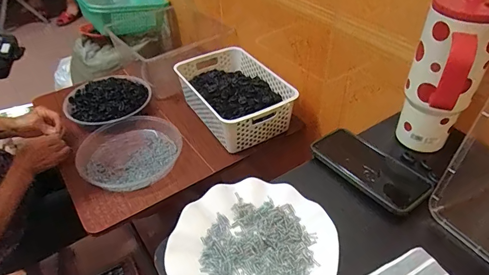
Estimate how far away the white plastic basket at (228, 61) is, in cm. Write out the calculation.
Edges: (205, 53), (275, 136)
Real span: about 28.2 cm
Span in the image = sqrt((275 - 205)^2 + (136 - 53)^2) = 109 px
Focal length: about 350 px
Distance from the camera = focal length * real span / span in the image = 350 * 28.2 / 109 = 90.6 cm
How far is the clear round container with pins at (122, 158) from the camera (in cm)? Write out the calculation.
Edges: (76, 169), (182, 136)
Real span: about 26.3 cm
Span in the image = sqrt((182 - 76)^2 + (169 - 136)^2) = 111 px
Distance from the camera = focal length * real span / span in the image = 350 * 26.3 / 111 = 82.9 cm
